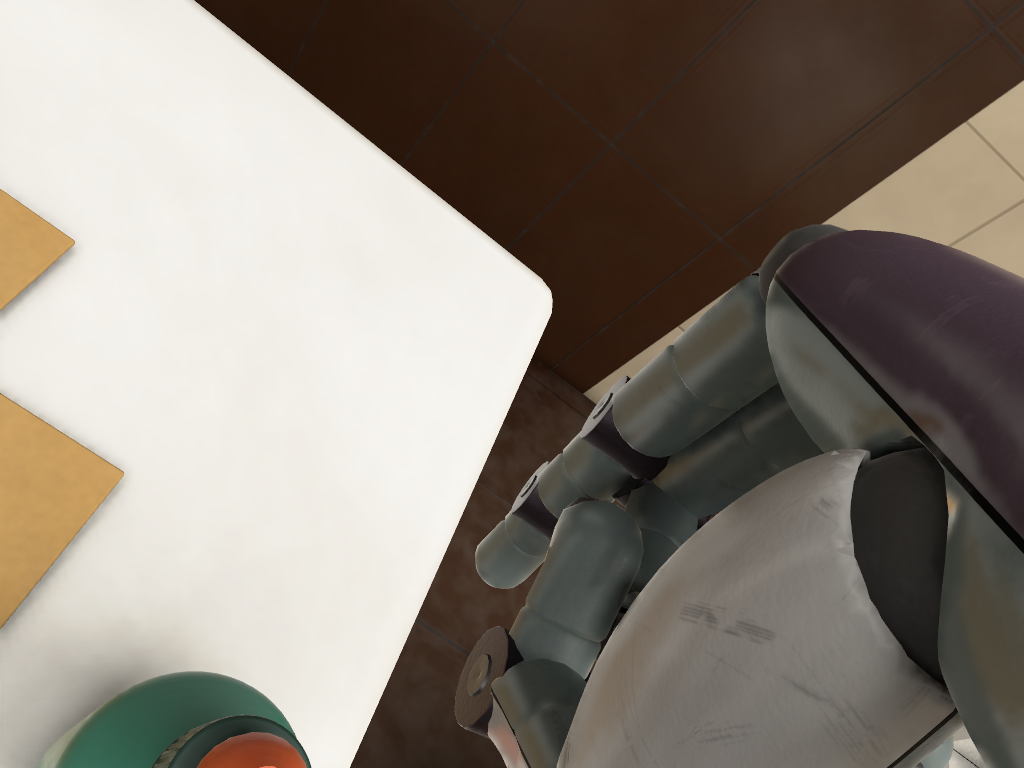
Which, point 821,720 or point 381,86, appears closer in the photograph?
point 821,720

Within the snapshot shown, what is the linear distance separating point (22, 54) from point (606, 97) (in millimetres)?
1043

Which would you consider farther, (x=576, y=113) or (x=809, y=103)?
(x=576, y=113)

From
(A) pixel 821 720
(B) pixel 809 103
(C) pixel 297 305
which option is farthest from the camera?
(B) pixel 809 103

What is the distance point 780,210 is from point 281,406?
1156 millimetres

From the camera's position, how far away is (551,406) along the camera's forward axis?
1.820m

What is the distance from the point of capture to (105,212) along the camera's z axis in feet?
1.546

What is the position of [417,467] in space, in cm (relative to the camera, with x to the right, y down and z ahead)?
(-5.5, 4.9, 51.1)

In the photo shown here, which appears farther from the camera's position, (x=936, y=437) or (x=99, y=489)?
(x=99, y=489)

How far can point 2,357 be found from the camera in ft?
1.336

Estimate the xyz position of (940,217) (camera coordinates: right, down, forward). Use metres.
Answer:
(0.666, -0.259, 1.364)

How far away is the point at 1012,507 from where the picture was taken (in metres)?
0.068

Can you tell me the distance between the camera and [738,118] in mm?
1356

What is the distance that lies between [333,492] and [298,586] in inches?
2.20

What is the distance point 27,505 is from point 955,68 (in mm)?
1265

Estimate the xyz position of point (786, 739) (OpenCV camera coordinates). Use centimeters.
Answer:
(2.5, 3.3, 8.0)

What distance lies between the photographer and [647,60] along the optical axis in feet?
4.388

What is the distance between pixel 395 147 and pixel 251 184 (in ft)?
3.626

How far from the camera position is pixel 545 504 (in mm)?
188

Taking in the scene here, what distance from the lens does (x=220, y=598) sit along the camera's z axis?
0.414 meters

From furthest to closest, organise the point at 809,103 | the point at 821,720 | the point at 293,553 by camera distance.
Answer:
the point at 809,103 → the point at 293,553 → the point at 821,720

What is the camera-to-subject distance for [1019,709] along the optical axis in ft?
0.206

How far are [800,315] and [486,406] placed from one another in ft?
1.505
